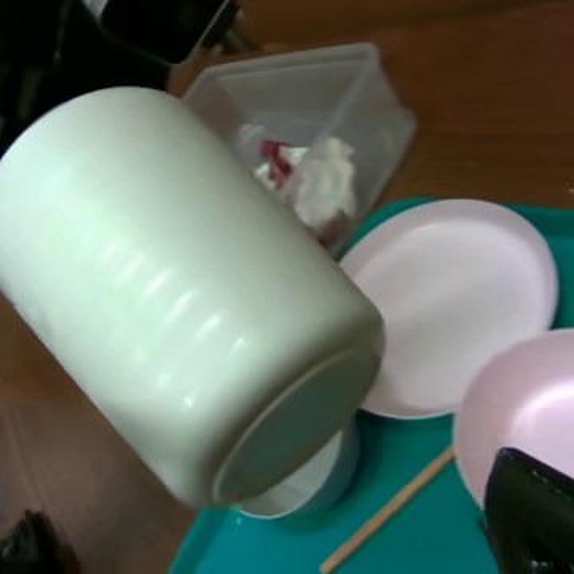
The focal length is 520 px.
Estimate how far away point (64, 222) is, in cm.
10.1
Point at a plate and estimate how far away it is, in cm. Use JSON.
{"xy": [450, 268], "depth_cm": 41.1}
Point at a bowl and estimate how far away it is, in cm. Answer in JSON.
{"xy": [326, 483], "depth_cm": 34.4}
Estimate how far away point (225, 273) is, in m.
0.096
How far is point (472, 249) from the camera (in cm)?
40.5
